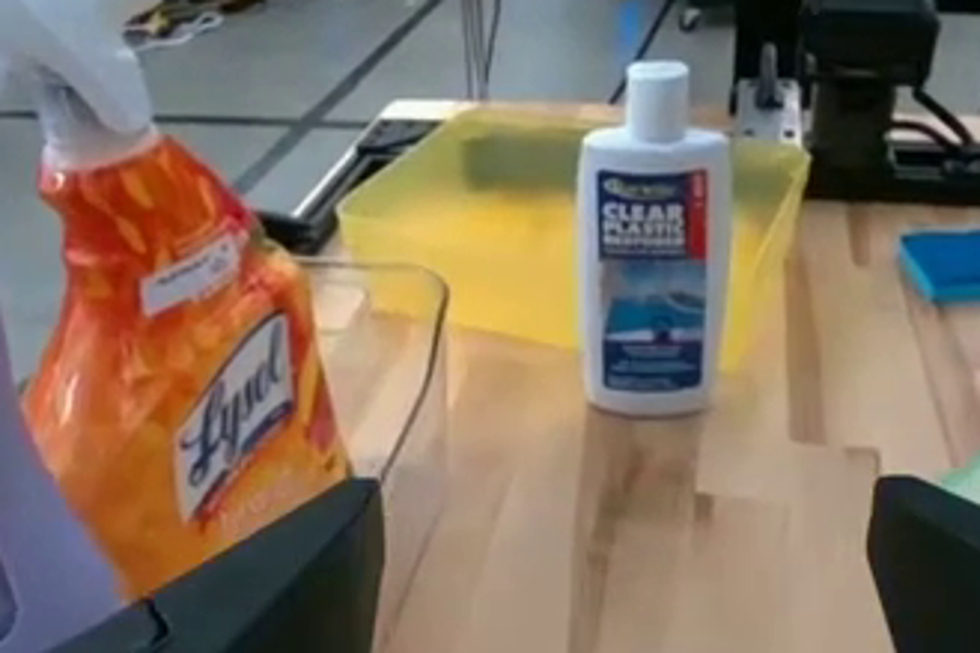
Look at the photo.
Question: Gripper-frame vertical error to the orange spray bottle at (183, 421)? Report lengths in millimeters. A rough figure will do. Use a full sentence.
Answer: In the tool frame, the vertical correction needed to align with the orange spray bottle at (183, 421) is 74 mm down.

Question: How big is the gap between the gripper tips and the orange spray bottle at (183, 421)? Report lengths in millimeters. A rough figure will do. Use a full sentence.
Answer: Measured from the fingertips, the orange spray bottle at (183, 421) is 239 mm away.

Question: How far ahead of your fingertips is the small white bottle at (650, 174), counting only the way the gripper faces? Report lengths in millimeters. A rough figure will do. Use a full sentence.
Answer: Measured along the approach axis, the fingertips are short of the small white bottle at (650, 174) by 333 mm.

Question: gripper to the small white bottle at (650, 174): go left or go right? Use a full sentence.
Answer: Relative to my fingers, the small white bottle at (650, 174) is on my right.

